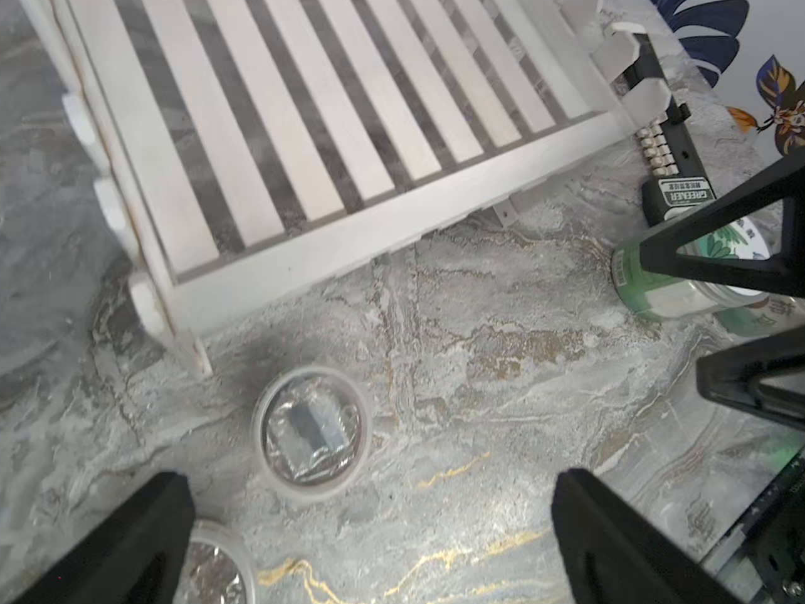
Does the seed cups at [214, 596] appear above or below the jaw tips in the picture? below
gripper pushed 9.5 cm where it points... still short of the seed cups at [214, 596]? no
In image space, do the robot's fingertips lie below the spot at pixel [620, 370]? yes
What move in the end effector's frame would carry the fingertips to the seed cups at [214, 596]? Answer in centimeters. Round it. left by 8, down by 14, forward by 5
